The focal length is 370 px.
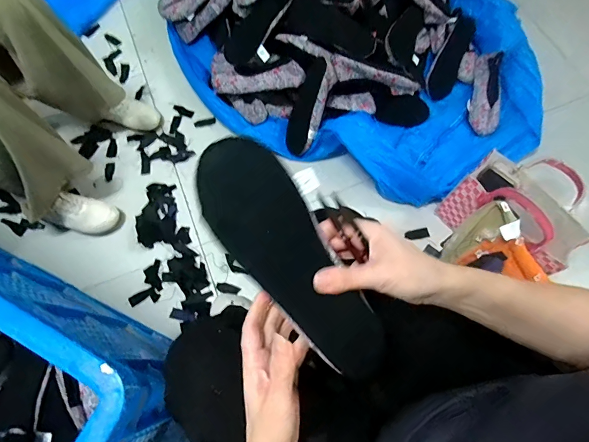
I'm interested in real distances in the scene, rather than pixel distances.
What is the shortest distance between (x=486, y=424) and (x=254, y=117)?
34.76 inches

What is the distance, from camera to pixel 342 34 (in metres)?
0.97

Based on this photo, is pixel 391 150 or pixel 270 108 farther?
pixel 270 108

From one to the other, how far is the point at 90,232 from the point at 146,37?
2.377 feet

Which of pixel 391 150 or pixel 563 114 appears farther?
pixel 563 114

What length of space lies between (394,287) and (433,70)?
1.01m

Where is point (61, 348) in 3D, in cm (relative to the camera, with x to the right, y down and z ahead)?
(-21.4, 11.7, 33.7)

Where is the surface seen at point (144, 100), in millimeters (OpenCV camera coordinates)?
(-459, -368, 1126)

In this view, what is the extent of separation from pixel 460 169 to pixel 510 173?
0.17 m

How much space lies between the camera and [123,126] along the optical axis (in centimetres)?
107.1

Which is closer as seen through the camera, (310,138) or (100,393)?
(100,393)

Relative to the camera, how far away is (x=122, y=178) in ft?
3.34

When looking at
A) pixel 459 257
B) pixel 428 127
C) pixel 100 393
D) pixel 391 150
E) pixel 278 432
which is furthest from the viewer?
pixel 428 127

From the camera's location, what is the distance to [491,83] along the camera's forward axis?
1.06 meters

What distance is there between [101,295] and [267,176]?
0.76m

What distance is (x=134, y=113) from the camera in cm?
105.4

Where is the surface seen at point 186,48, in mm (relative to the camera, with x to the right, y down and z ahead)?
(-344, -551, 1176)

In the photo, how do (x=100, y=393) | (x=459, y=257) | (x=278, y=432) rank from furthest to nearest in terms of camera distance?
(x=459, y=257), (x=100, y=393), (x=278, y=432)

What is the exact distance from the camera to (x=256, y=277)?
1.053 ft

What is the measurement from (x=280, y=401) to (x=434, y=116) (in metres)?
0.99

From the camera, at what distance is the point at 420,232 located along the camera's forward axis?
91.5 cm

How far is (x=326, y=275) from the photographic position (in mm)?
322

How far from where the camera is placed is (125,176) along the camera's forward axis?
1.02 m
